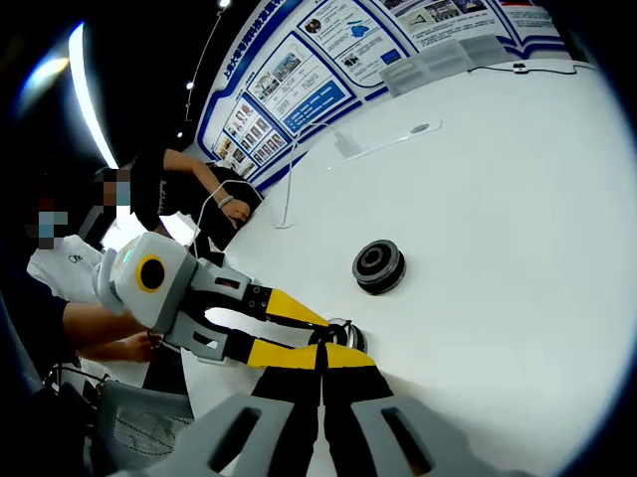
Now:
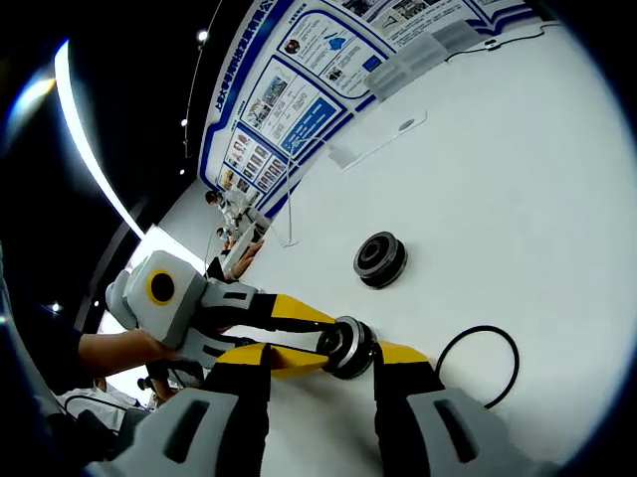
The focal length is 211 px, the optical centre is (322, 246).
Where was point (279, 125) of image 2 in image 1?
[284, 101]
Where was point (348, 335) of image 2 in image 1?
[342, 338]
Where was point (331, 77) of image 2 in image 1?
[347, 62]
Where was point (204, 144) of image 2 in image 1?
[206, 110]
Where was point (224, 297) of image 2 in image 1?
[215, 282]
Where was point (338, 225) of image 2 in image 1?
[337, 218]
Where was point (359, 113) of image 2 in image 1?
[368, 103]
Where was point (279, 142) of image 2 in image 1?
[282, 118]
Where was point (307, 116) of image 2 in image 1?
[314, 97]
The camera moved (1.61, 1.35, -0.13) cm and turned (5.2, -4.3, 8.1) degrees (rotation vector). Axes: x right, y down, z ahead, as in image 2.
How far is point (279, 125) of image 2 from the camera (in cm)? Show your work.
In image 1: (284, 101)
Lens distortion: too large to triangulate
Depth ≈ 228.7 cm
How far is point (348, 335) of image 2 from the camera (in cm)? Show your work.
In image 1: (342, 338)
Lens distortion: too large to triangulate
Depth ≈ 12.4 cm
